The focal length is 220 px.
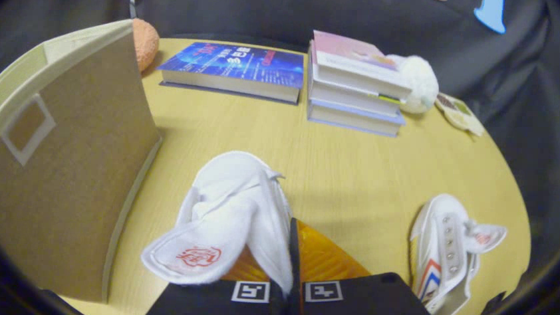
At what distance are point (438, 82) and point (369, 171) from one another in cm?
62.5

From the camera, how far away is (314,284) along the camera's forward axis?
0.069 meters

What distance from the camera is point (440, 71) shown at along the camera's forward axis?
0.550 metres

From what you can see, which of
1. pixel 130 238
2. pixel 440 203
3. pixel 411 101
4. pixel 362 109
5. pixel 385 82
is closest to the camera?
pixel 130 238

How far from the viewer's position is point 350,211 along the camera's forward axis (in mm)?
228

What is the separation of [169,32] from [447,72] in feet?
3.293

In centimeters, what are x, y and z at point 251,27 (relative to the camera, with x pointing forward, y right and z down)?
(56.1, -9.3, -46.0)

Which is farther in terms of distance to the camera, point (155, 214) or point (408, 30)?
point (408, 30)

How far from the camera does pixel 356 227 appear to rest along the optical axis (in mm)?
214

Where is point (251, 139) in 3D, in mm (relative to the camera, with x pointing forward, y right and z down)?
(289, -38, -27)

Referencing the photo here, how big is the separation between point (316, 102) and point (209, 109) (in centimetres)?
16.4

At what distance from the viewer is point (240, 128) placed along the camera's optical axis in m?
0.301

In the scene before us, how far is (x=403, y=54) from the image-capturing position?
553 millimetres

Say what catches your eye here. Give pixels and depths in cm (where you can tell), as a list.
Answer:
- tan storage box (63, 172)
- wooden table (336, 172): 26.9 cm

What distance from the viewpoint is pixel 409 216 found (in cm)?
22.9

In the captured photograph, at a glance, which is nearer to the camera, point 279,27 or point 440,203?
point 440,203

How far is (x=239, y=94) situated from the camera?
13.59 inches

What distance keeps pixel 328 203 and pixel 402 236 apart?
101 millimetres
